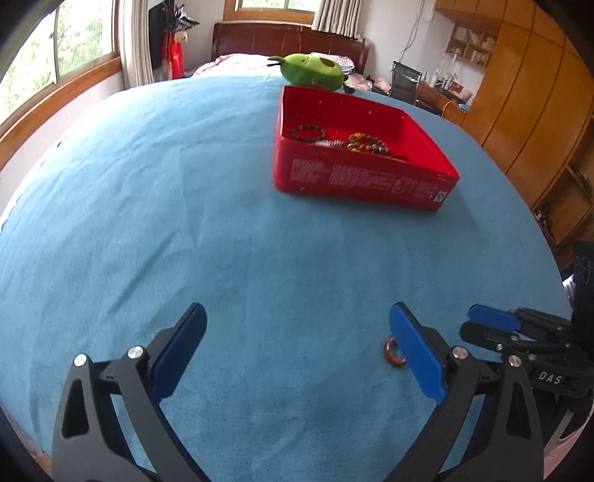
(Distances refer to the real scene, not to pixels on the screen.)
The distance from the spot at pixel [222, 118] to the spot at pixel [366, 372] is 44.3 centimeters.
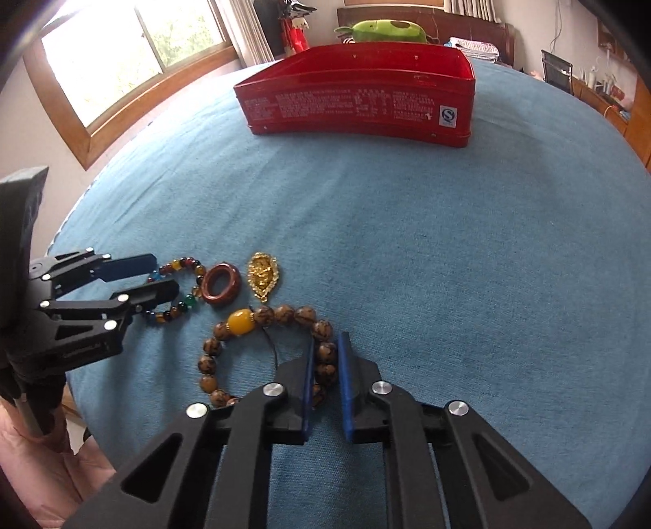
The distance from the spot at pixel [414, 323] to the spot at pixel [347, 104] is 19.5 centimeters.
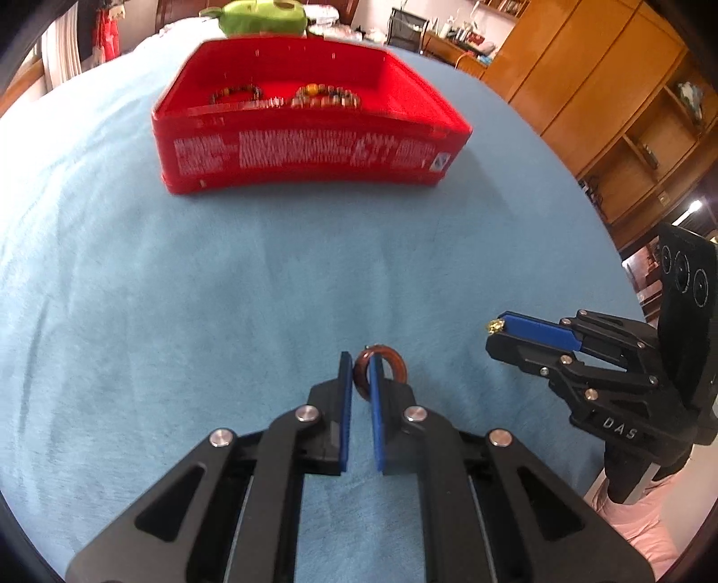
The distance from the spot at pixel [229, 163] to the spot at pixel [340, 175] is 8.5 centimeters.
